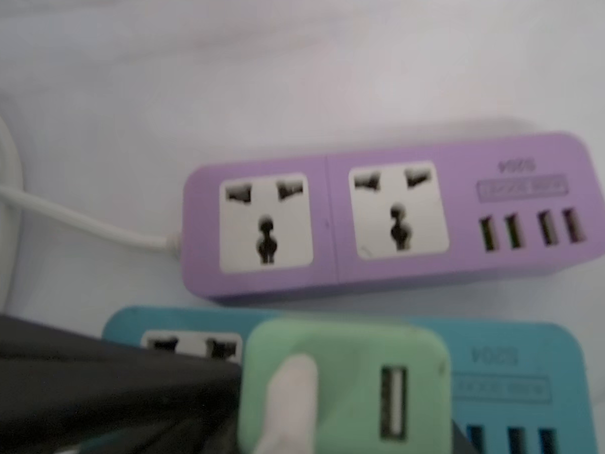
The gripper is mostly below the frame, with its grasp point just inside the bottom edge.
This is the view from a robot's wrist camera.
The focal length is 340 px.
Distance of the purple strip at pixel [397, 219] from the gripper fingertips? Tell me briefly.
2.9 inches away.
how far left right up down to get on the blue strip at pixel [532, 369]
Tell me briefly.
2.6 inches to the right and 0.2 inches up.
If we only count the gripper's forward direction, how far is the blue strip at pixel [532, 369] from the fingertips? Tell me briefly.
0.7 inches along the approach axis.
